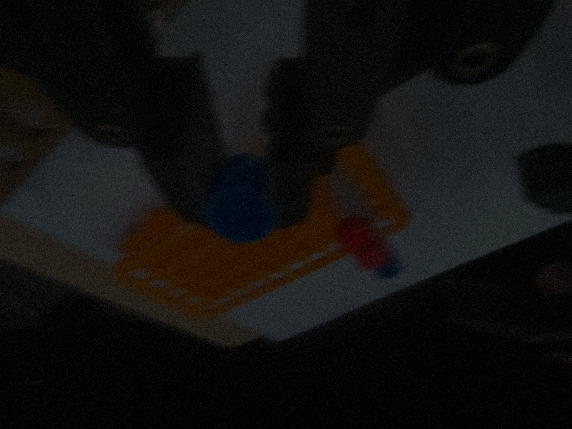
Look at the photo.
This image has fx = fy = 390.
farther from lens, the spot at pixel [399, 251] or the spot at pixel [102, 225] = spot at pixel [399, 251]
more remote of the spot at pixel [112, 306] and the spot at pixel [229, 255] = spot at pixel [112, 306]
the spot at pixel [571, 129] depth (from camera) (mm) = 333
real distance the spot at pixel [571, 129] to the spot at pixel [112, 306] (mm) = 1617
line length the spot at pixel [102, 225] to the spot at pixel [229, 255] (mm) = 129
